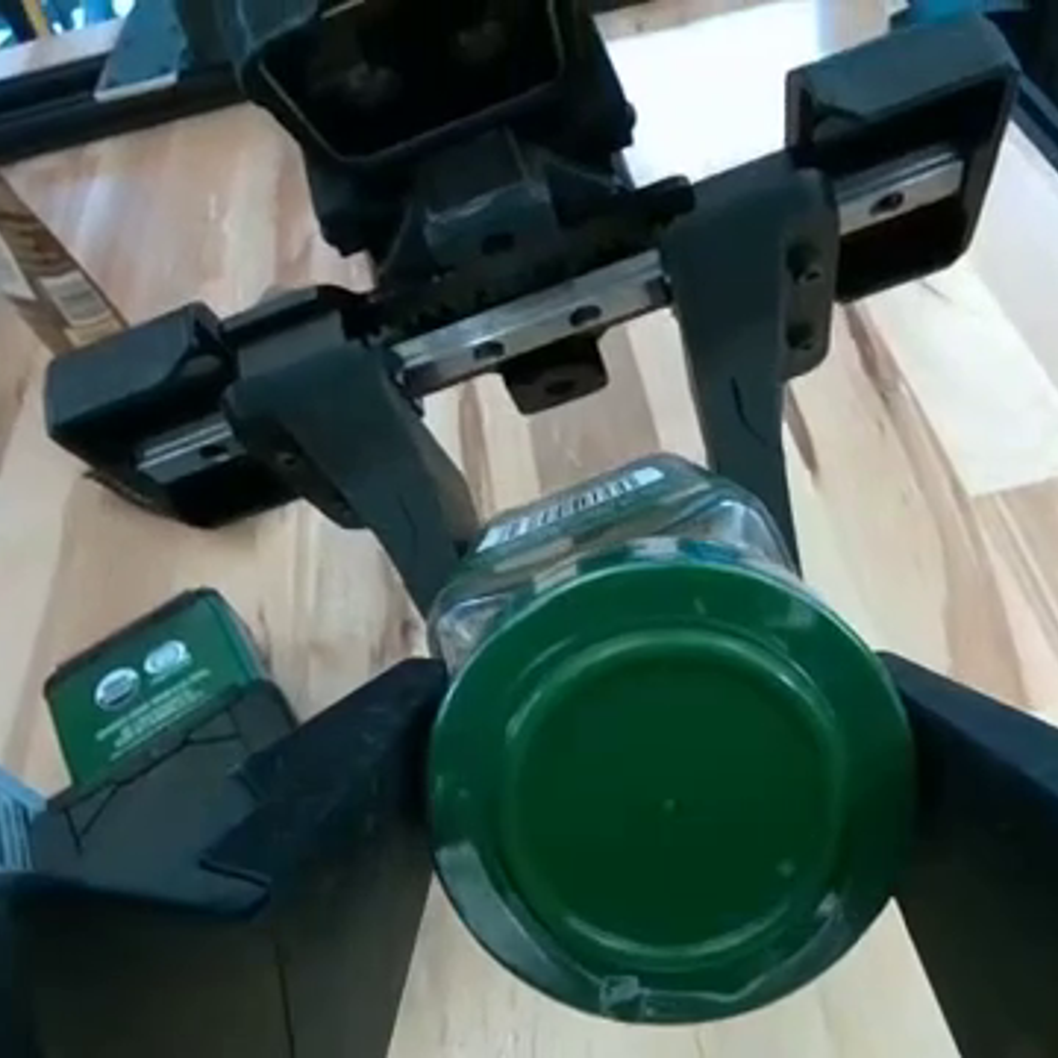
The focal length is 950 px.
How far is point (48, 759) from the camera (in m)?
0.30
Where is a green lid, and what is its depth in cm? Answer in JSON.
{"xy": [665, 768], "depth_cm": 8.5}
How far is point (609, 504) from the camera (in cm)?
11.7
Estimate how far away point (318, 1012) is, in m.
0.07
